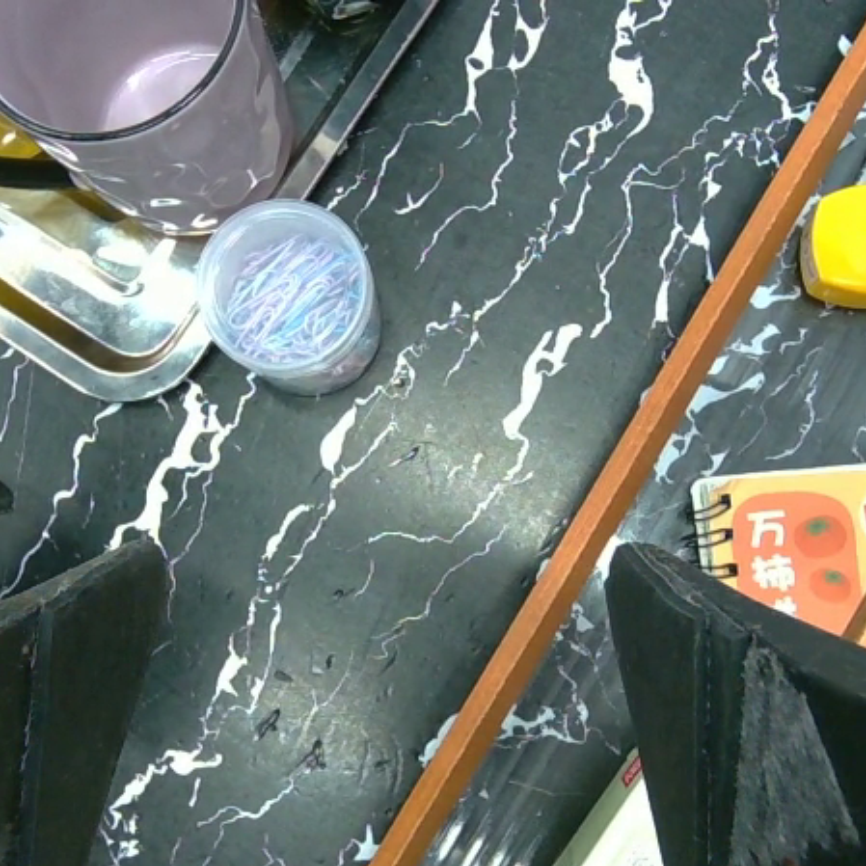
Which lateral side of the fingertips, as seen in the photo, is the purple-grey mug @ x=105, y=87 on?
left

Advancing 10 cm: do the gripper fingertips stop short of the purple-grey mug @ x=105, y=87? True or false?
true

